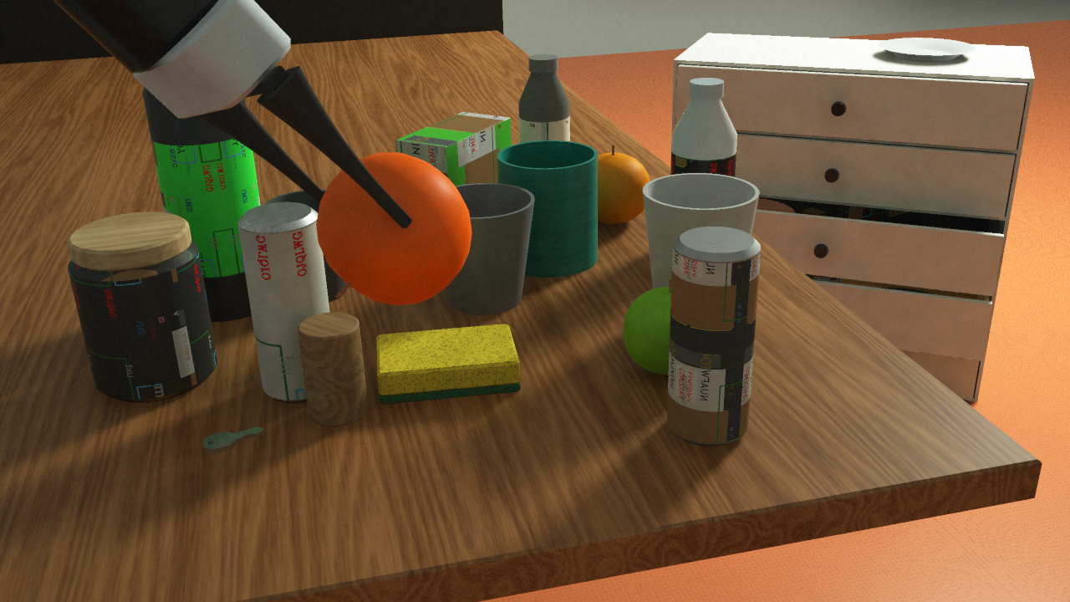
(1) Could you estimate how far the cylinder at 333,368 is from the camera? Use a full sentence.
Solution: The cylinder at 333,368 has a depth from the camera of 67.9 cm.
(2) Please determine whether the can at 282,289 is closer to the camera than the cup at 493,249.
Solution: yes
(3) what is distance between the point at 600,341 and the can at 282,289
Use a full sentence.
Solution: The distance from the point at 600,341 to the can at 282,289 is 25.1 cm.
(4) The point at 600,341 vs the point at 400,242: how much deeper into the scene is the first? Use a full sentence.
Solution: Along the optical axis, the point at 600,341 is offset behind the point at 400,242 by 28.7 cm.
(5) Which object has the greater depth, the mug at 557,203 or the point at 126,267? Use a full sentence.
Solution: Of the mug at 557,203 and the point at 126,267, the camera is farther from the mug at 557,203.
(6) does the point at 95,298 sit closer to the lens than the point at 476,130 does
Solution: yes
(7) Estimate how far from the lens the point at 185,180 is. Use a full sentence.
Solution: The distance from the camera to the point at 185,180 comes out to 80.2 cm.
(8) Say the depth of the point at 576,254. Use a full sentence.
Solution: The z-distance from the camera to the point at 576,254 is 91.9 cm.
